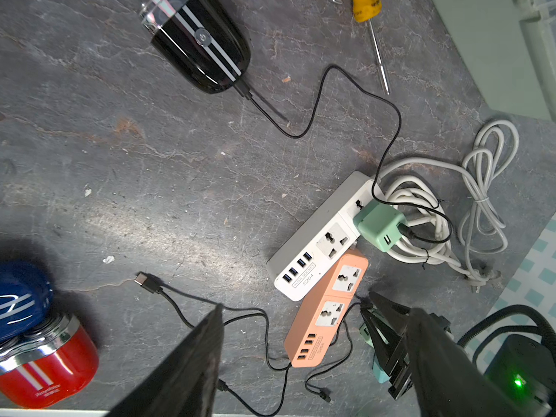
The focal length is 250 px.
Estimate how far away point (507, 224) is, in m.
0.531
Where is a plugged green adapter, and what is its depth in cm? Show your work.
Position in the image: (378, 224)
Edge pixels: (363, 207), (399, 240)
Apparent size = sqrt((399 - 363)**2 + (240 - 207)**2) = 49 px
Real size ~ 5.2 cm
Distance = focal length * real size / apparent size = 250 * 5.2 / 49 = 26.5 cm
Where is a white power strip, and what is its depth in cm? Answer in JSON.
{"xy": [317, 249], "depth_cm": 27.9}
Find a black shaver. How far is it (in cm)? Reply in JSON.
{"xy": [197, 38], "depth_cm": 17.3}
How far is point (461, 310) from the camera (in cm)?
55.2
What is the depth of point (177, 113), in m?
0.209
